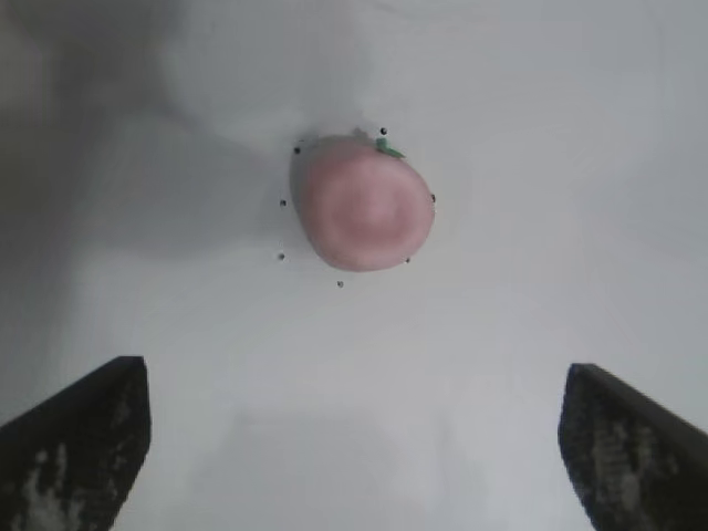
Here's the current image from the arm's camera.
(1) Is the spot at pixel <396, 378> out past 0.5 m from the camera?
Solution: no
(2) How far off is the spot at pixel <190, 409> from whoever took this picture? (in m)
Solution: Maybe 0.24 m.
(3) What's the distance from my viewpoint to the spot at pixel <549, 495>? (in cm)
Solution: Roughly 24 cm.
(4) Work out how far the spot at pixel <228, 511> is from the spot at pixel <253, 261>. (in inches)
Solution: Roughly 4 in in a straight line.
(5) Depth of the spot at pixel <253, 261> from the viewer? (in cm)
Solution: About 24 cm from the camera.
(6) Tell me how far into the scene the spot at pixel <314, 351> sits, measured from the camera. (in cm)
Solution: 24 cm.
